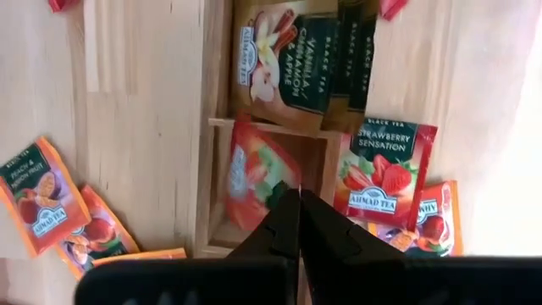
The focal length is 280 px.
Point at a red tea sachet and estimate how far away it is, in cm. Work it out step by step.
Location: (386, 152)
Edges: (370, 220), (392, 121)
Apparent size = sqrt((392 - 370)^2 + (220 - 121)^2) = 101 px
Actual size: about 7.2 cm
Depth = focal length * actual size / apparent size = 280 * 7.2 / 101 = 20.0 cm
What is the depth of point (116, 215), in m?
0.219
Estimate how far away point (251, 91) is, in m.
0.153
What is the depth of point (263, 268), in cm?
3.5
